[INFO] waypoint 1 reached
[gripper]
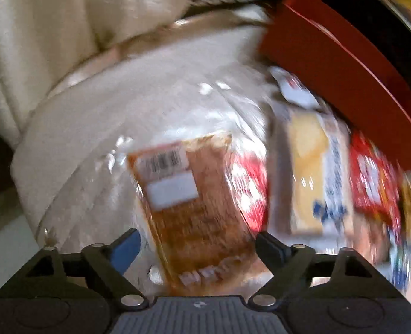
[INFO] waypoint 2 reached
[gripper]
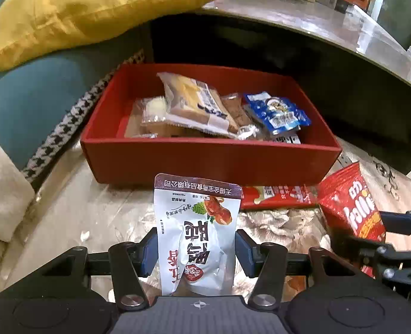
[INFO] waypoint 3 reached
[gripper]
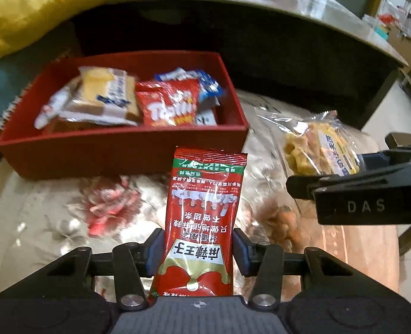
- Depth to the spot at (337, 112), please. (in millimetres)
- Approx. 377mm
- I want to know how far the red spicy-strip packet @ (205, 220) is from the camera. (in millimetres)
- Approx. 153mm
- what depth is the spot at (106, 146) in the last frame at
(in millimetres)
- Approx. 205mm
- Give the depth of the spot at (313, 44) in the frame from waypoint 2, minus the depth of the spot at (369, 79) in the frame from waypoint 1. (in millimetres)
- 90mm
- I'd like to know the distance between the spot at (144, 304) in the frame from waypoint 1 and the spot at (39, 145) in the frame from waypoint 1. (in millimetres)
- Approx. 181mm
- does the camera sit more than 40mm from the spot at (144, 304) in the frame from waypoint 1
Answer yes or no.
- Yes
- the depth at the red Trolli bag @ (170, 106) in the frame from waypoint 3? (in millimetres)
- Approx. 251mm
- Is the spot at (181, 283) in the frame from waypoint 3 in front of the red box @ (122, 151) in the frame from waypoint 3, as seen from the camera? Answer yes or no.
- Yes
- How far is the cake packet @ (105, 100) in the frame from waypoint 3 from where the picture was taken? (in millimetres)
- Approx. 234mm
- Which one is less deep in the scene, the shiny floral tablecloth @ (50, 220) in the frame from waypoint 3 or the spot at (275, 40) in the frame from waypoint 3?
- The shiny floral tablecloth @ (50, 220) in the frame from waypoint 3
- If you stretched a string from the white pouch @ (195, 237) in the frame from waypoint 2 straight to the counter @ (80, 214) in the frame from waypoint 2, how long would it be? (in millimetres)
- Approx. 168mm
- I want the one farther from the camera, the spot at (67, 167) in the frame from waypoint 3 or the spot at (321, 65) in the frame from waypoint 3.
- The spot at (321, 65) in the frame from waypoint 3
